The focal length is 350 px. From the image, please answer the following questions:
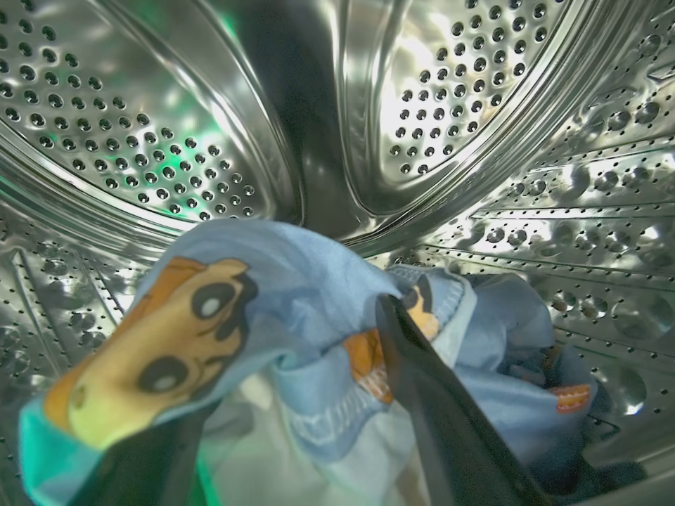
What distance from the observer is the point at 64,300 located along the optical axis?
23.4cm

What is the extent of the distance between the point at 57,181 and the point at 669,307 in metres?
0.43

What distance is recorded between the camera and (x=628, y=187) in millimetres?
232

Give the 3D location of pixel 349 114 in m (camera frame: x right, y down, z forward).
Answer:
(0.010, -0.112, 0.279)

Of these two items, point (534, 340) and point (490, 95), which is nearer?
point (534, 340)

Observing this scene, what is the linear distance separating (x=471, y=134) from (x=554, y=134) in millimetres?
65

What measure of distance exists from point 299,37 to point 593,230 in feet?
0.79

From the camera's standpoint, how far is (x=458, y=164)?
1.081ft

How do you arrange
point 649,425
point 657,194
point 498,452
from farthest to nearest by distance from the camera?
1. point 657,194
2. point 649,425
3. point 498,452

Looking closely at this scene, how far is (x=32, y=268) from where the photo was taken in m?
0.23

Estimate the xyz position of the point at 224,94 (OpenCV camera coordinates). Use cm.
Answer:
(-8.6, -12.1, 25.7)

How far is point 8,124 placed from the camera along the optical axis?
0.24 m

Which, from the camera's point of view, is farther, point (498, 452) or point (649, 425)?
point (649, 425)

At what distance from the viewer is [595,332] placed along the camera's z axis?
0.22m

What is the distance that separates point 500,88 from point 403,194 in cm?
12.0

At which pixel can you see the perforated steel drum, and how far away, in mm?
[79,106], 248 mm

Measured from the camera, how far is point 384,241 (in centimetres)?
36.1

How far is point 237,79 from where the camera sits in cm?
25.0
